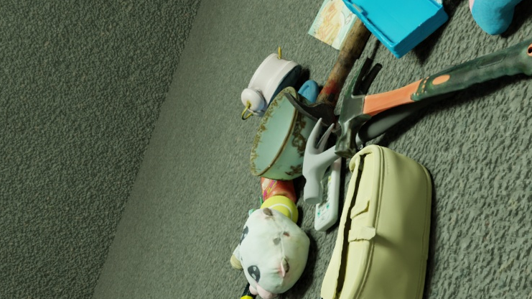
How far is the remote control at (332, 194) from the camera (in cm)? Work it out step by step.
Edges: (331, 164), (326, 230)
Actual size parallel to the image plane ≈ 10.2 cm
Size in the image = √((331 - 326)² + (230 - 164)²) = 66 px
Focal length ≈ 660 px
Depth = focal length × actual size / size in the image = 660 × 10.2 / 66 = 102.0 cm
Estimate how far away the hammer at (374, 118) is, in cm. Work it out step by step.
Edges: (304, 201), (462, 64)
Actual size parallel to the image plane ≈ 28.9 cm
Size in the image = √((462 - 304)² + (201 - 64)²) = 209 px
Depth = focal length × actual size / size in the image = 660 × 28.9 / 209 = 91.3 cm
